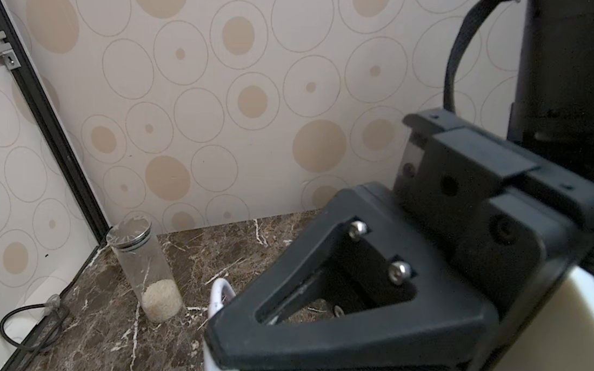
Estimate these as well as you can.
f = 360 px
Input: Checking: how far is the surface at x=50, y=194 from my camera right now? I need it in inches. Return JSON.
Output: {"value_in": 27.8}
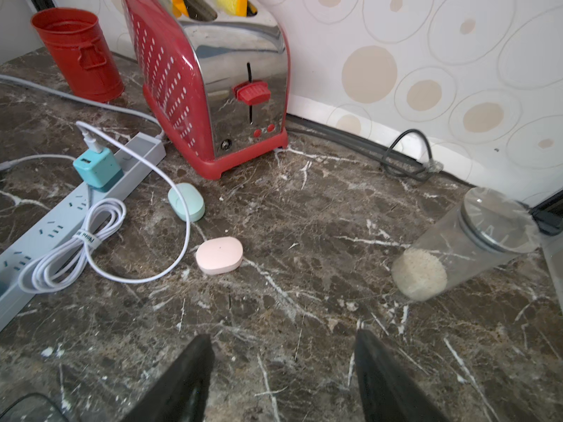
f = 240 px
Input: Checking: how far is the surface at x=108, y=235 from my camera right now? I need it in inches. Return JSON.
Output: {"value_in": 12.3}
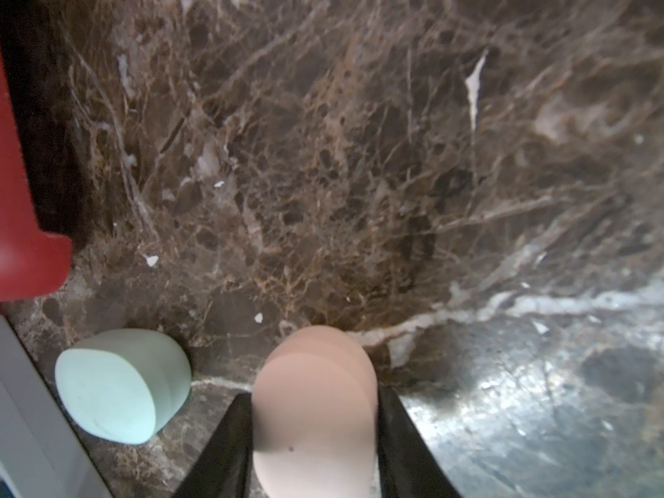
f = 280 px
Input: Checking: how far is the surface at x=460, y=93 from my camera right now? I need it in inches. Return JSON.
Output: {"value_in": 3.2}
